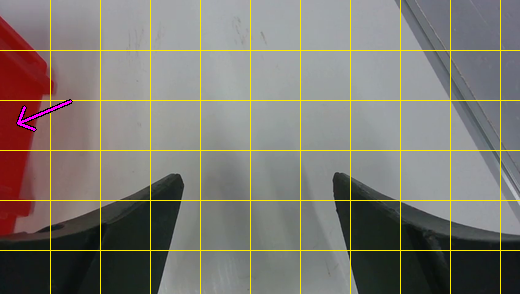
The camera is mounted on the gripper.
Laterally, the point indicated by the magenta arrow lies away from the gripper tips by 6 inches left.
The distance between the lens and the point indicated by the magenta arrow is 7 inches.
